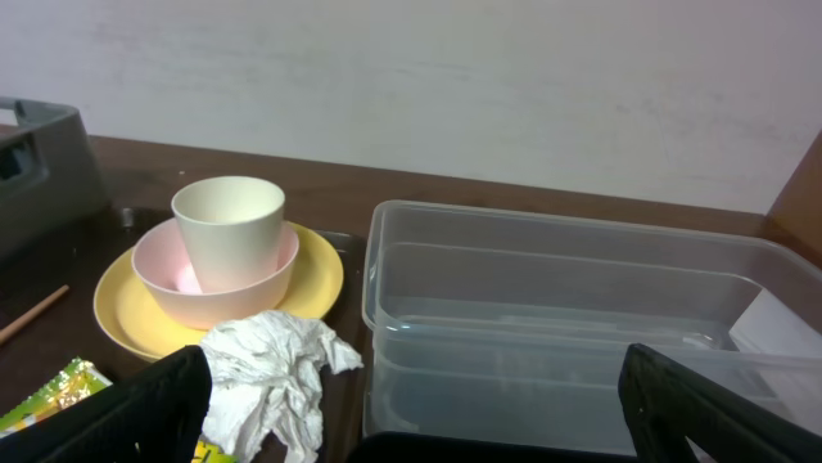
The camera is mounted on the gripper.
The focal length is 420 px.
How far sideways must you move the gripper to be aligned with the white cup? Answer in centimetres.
left: 14.1

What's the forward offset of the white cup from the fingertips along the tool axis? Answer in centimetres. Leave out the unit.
22.7

